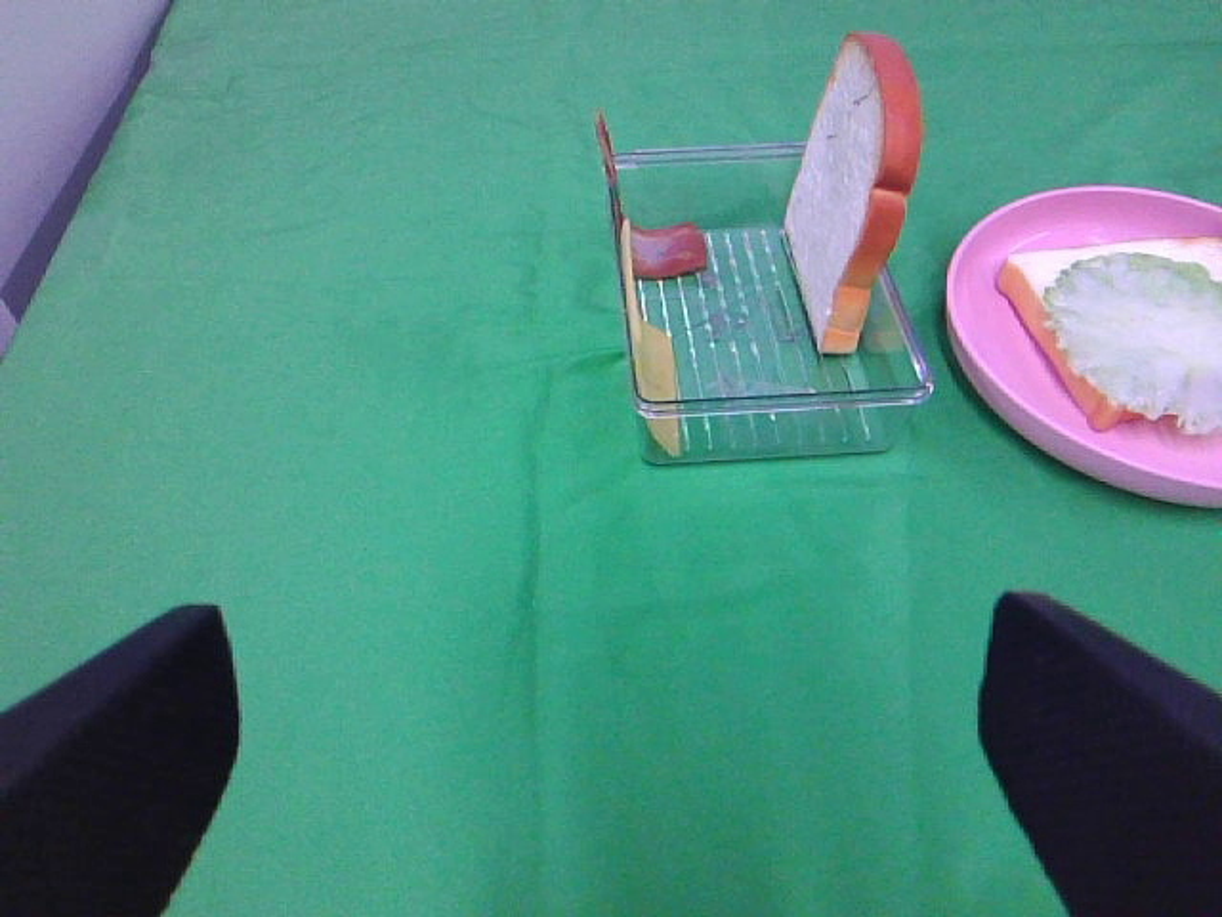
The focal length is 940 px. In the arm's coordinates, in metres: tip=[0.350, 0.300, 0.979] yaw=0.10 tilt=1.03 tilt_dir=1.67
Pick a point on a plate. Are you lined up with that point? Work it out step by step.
Plate: pixel (1159, 463)
Spot straight below the gripper: below the picture
Error right in the picture ≈ 0.259 m
Error up in the picture ≈ 0.203 m
Picture right, in the arm's axes = (cos(yaw), sin(yaw)) = (cos(0.10), sin(0.10)) = (0.995, 0.100)
Picture up, in the arm's axes = (-sin(yaw), cos(yaw)) = (-0.100, 0.995)
Move = error right × picture right + error up × picture up = 0.259 × (0.995, 0.100) + 0.203 × (-0.100, 0.995) = (0.237, 0.228) m
Target = tip + move = (0.350, 0.300) + (0.237, 0.228) = (0.587, 0.528) m
Length of the move = √(0.237² + 0.228²) = 0.329 m
Lined up (within 0.02 m)? 0.329 ≥ 0.02, so no
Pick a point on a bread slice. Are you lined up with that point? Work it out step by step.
Bread slice: pixel (846, 211)
Spot straight below the gripper: below the picture
Error right in the picture ≈ 0.117 m
Error up in the picture ≈ 0.301 m
Picture right, in the arm's axes = (cos(yaw), sin(yaw)) = (cos(0.10), sin(0.10)) = (0.995, 0.100)
Picture up, in the arm's axes = (-sin(yaw), cos(yaw)) = (-0.100, 0.995)
Move = error right × picture right + error up × picture up = 0.117 × (0.995, 0.100) + 0.301 × (-0.100, 0.995) = (0.086, 0.311) m
Target = tip + move = (0.350, 0.300) + (0.086, 0.311) = (0.436, 0.611) m
Length of the move = √(0.086² + 0.311²) = 0.323 m
Lined up (within 0.02 m)? 0.323 ≥ 0.02, so no
